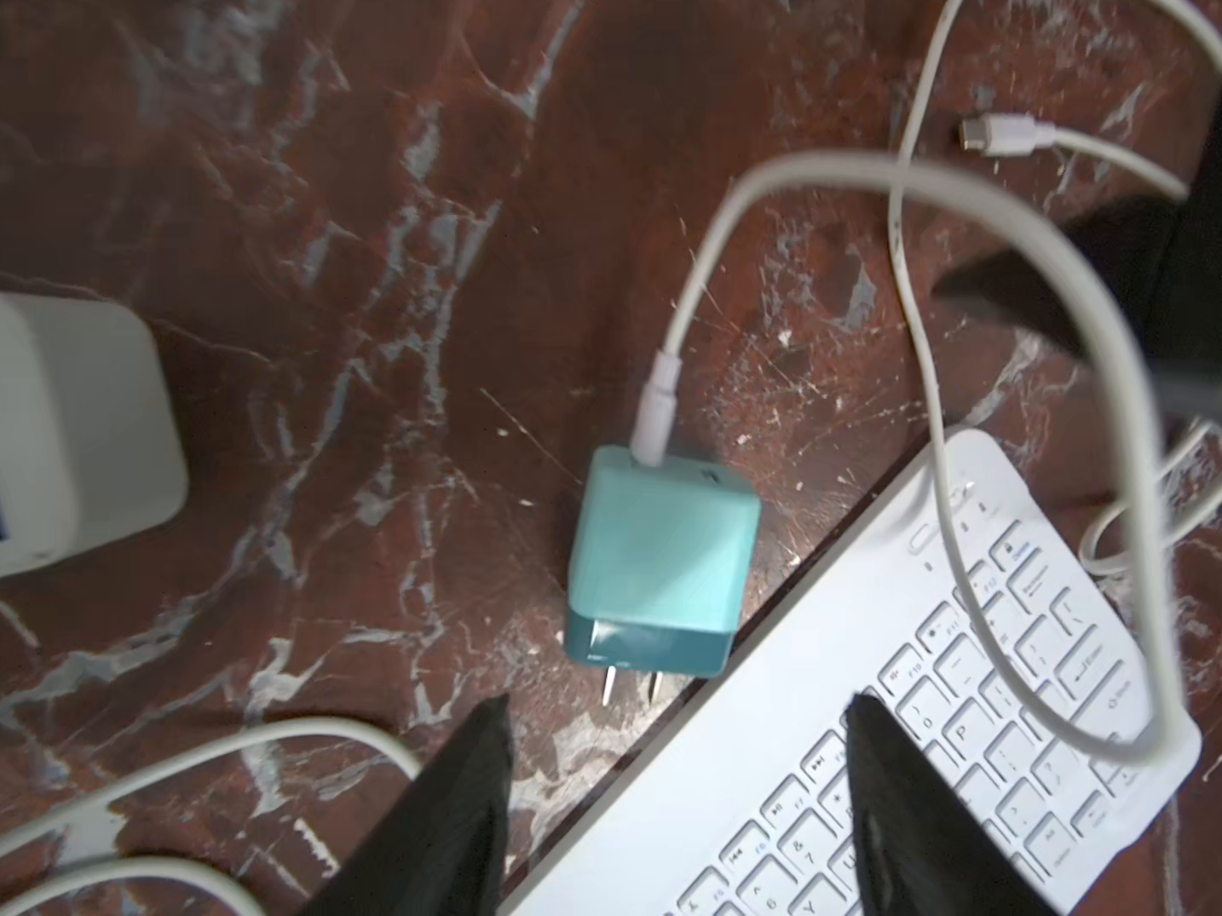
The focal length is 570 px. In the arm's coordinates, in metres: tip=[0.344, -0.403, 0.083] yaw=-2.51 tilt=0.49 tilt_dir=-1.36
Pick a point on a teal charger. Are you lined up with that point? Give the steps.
Teal charger: at (661, 557)
Going straight down, the gripper lands at: (643, 629)
Error right in the image ≈ 0.004 m
Error up in the image ≈ 0.016 m
Image right, in the arm's axes = (cos(yaw), sin(yaw)) = (cos(-2.51), sin(-2.51)) = (-0.807, -0.590)
Image up, in the arm's axes = (-sin(yaw), cos(yaw)) = (0.590, -0.807)
Move = error right × image right + error up × image up = 0.004 × (-0.807, -0.590) + 0.016 × (0.590, -0.807) = (0.006, -0.015) m
Target = tip + move = (0.344, -0.403) + (0.006, -0.015) = (0.350, -0.418) m
Length of the move = √(0.006² + (-0.015)²) = 0.016 m
Lined up (within 0.02 m)? 0.016 < 0.02, so yes
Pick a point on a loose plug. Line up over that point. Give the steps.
Loose plug: at (1006, 135)
Going straight down, the gripper lands at: (643, 629)
Error right in the image ≈ 0.111 m
Error up in the image ≈ 0.122 m
Image right, in the arm's axes = (cos(yaw), sin(yaw)) = (cos(-2.51), sin(-2.51)) = (-0.807, -0.590)
Image up, in the arm's axes = (-sin(yaw), cos(yaw)) = (0.590, -0.807)
Move = error right × image right + error up × image up = 0.111 × (-0.807, -0.590) + 0.122 × (0.590, -0.807) = (-0.018, -0.164) m
Target = tip + move = (0.344, -0.403) + (-0.018, -0.164) = (0.326, -0.567) m
Length of the move = √((-0.018)² + (-0.164)²) = 0.165 m
Already lined up (within 0.02 m)? 0.165 ≥ 0.02, so no
